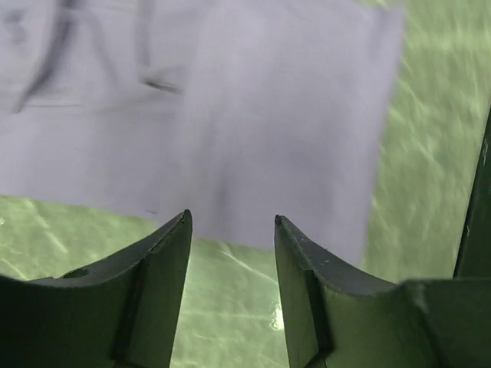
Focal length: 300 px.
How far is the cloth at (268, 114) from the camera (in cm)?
28.6
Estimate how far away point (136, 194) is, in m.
0.28
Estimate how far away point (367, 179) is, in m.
0.29
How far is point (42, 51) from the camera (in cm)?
27.4
